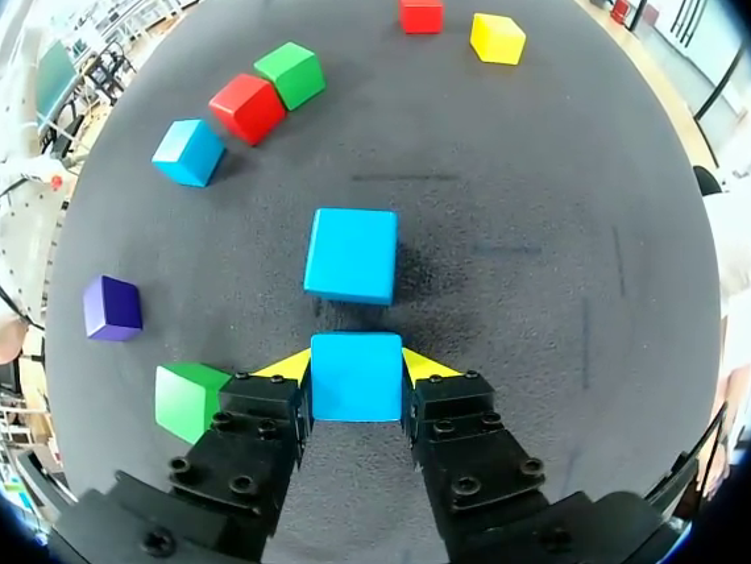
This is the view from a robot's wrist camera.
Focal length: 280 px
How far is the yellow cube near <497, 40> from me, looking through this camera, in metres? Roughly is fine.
Approximately 0.13 m.
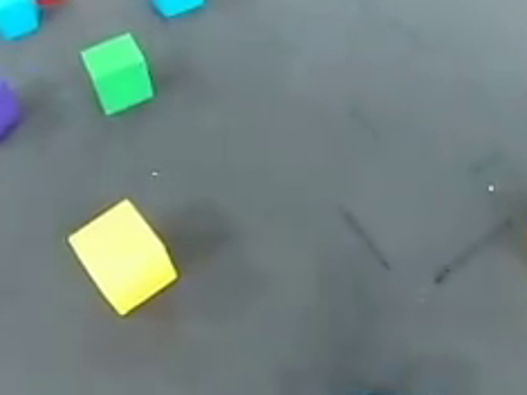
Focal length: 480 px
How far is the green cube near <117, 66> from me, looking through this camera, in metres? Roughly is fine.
Approximately 0.23 m.
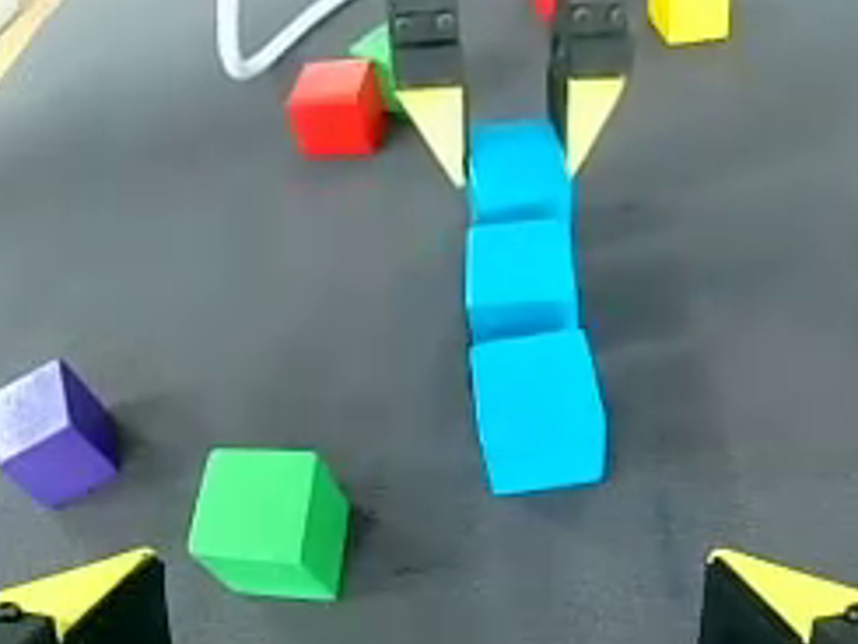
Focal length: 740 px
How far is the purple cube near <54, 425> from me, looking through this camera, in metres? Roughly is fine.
Approximately 0.19 m.
